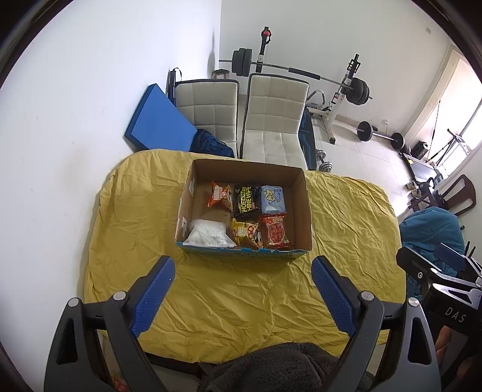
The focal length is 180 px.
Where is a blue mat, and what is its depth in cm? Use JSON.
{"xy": [157, 118], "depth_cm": 66.8}
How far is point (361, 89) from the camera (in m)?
1.306
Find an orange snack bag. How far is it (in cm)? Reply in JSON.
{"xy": [220, 196], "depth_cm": 50.0}
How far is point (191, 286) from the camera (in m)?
0.425
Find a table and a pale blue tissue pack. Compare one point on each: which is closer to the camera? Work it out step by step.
Table: pixel (241, 295), depth ~ 43.1 cm
Pale blue tissue pack: pixel (273, 199), depth ~ 52.8 cm
Depths: 43.1 < 52.8
Answer: table
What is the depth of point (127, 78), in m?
0.466
